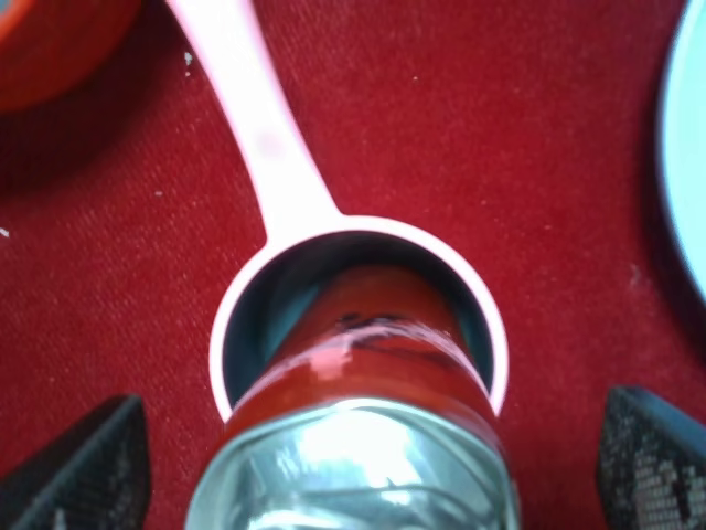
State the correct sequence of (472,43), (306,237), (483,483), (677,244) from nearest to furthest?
(483,483) < (306,237) < (677,244) < (472,43)

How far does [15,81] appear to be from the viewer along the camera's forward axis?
0.21 metres

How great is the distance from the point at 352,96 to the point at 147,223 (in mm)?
88

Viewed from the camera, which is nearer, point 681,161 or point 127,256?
point 681,161

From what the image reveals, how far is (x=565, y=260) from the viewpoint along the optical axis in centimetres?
23.9

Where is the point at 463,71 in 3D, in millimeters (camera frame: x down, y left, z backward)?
(-68, -39, -231)

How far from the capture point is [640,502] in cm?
11.2

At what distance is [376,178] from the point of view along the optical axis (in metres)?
0.24

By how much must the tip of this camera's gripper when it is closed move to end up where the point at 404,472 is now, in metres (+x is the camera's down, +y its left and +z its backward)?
(-0.002, -0.003, 0.024)

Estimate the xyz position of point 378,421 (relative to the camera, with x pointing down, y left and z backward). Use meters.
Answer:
(0.022, -0.004, -0.098)

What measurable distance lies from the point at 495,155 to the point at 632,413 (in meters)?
0.14

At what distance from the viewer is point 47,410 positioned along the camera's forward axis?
0.848 feet

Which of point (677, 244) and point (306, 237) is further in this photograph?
point (677, 244)

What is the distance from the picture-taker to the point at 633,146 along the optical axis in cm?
23.2

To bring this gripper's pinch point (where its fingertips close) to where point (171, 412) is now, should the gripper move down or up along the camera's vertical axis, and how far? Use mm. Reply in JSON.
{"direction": "down", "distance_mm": 24}

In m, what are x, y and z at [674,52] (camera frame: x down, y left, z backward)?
(-0.064, -0.095, -0.197)

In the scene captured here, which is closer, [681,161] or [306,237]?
[306,237]

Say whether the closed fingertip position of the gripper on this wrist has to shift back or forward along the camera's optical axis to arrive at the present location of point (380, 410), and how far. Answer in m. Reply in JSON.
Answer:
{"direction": "back", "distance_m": 0.021}

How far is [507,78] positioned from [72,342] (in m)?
0.19

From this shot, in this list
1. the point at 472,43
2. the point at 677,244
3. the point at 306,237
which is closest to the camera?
the point at 306,237

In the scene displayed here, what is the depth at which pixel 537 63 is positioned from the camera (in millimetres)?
229

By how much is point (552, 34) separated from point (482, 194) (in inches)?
2.27

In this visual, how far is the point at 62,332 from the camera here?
25.3cm

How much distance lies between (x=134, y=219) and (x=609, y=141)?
6.74 inches

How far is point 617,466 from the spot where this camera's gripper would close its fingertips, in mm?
43

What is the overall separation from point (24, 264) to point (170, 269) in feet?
0.18

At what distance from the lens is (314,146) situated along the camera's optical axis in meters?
0.24
